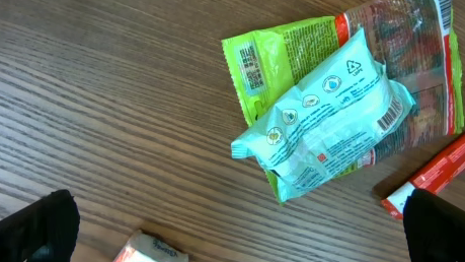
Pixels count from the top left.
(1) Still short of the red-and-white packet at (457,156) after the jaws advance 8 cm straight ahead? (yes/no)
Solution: Yes
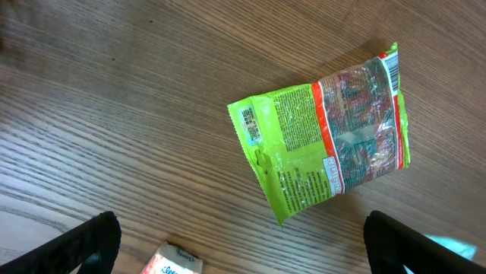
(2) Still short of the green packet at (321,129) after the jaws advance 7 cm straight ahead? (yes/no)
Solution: Yes
